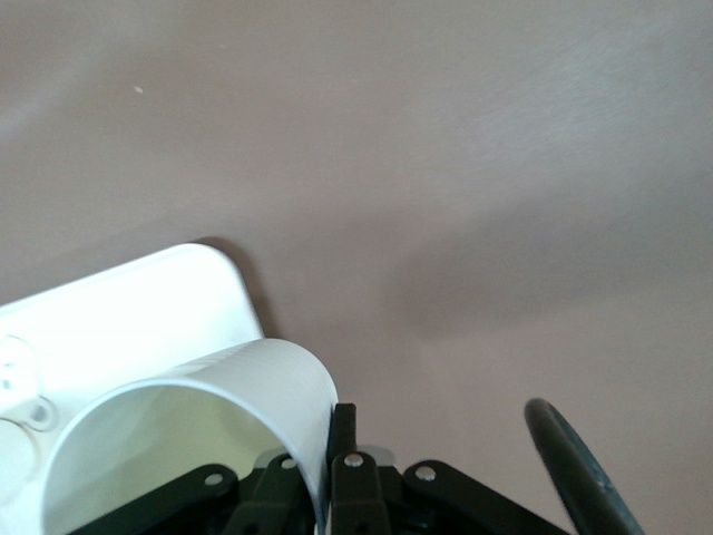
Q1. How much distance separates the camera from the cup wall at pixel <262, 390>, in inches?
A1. 4.8 inches

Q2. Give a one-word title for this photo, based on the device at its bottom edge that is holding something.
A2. Gripper

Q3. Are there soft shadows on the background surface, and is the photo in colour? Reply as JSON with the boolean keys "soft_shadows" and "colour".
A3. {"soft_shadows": true, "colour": true}

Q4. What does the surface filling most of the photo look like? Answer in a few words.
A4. A plain, smooth, greyish-beige surface

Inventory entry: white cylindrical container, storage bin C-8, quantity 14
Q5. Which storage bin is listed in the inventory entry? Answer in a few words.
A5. Storage bin C-8

